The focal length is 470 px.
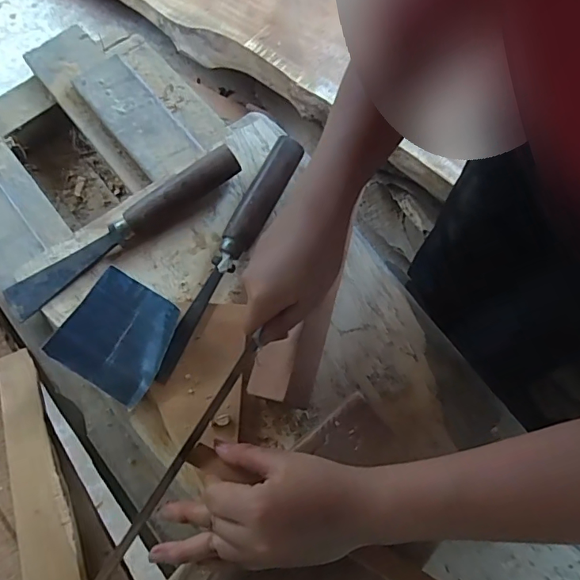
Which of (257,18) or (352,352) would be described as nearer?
(352,352)

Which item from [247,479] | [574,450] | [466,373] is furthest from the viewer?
[466,373]

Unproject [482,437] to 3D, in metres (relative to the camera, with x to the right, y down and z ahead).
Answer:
(0.173, 0.133, 0.425)

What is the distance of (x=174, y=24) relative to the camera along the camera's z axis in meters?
1.170

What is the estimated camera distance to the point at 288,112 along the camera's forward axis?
1312 millimetres

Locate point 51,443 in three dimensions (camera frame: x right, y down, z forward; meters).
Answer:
(-0.221, 0.142, 0.441)

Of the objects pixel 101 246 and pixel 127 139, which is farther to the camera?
pixel 127 139

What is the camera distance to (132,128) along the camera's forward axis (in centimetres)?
53.9

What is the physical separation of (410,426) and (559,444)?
0.471 ft

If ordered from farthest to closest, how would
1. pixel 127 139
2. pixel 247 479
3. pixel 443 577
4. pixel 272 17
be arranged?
pixel 272 17, pixel 127 139, pixel 443 577, pixel 247 479

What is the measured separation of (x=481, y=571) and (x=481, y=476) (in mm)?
150

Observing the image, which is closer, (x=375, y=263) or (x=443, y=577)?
(x=443, y=577)

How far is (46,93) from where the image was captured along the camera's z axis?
1.888ft

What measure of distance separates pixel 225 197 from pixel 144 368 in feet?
0.621

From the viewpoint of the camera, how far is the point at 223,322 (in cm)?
43.9

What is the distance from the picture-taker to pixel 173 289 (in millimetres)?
462

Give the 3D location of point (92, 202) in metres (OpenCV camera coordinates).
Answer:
(-0.244, -0.108, 0.584)

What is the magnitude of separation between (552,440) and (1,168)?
588 millimetres

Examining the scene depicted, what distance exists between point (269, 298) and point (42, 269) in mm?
260

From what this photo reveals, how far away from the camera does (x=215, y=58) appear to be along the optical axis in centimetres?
116.0

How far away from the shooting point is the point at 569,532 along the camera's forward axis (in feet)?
0.928

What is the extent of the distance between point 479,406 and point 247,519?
25.1cm

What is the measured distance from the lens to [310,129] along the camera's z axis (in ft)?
4.109
